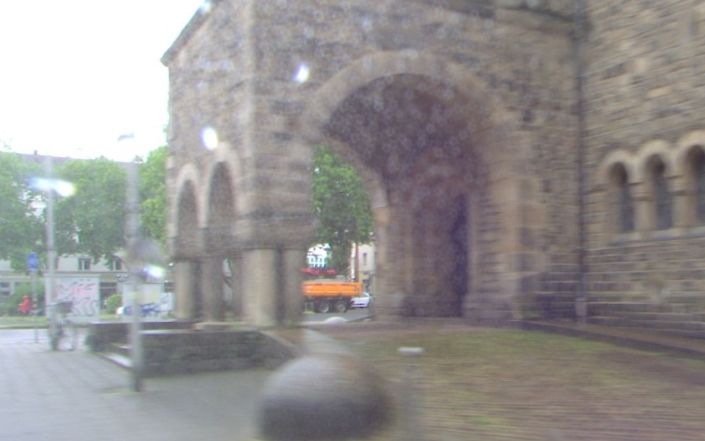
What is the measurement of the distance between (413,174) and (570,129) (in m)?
4.86

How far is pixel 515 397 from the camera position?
8.24m

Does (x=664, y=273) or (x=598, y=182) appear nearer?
(x=664, y=273)

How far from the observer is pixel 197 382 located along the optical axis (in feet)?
37.2

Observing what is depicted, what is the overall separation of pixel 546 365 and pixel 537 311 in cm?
488

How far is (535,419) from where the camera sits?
727 centimetres

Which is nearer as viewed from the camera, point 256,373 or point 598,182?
point 256,373

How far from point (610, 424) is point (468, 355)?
4812mm

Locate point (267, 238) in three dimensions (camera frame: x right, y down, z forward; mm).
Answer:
(-1357, 300, 13203)

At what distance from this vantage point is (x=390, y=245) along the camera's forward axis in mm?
20812

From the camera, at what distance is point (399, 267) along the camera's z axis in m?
20.2

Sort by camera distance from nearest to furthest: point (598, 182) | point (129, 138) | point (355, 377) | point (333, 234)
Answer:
point (355, 377)
point (129, 138)
point (598, 182)
point (333, 234)

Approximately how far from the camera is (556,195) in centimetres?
1572

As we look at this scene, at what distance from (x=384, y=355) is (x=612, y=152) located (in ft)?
23.0

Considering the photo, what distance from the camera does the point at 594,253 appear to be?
1559 cm

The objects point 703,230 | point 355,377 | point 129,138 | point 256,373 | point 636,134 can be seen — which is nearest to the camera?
point 355,377

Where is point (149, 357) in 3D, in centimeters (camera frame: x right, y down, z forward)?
(-302, 202, 1224)

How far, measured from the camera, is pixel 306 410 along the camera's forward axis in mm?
6999

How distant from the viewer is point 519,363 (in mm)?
10694

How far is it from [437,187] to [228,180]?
18.7 feet

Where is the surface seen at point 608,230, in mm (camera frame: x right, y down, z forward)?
(5327, 164, 15291)

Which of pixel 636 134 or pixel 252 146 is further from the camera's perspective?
pixel 636 134

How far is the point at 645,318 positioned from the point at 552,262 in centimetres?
242
